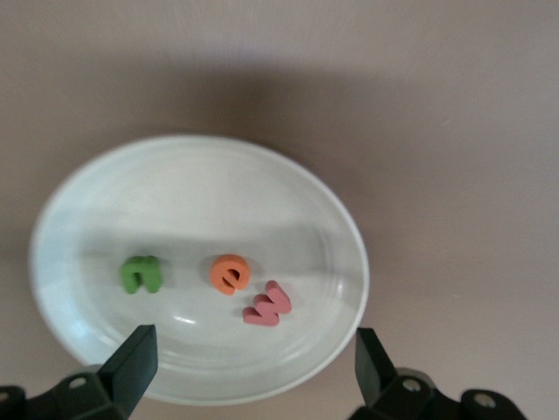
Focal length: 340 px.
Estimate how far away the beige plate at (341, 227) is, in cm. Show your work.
Actual size ≈ 19.6 cm
Opposite edges: (31, 270), (369, 270)
Size in the image = 369 - 31 = 338 px
Distance = focal length · actual size / size in the image = 340 · 19.6 / 338 = 19.7 cm
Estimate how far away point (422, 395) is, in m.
0.100
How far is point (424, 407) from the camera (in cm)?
9.5
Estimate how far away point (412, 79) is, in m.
0.184
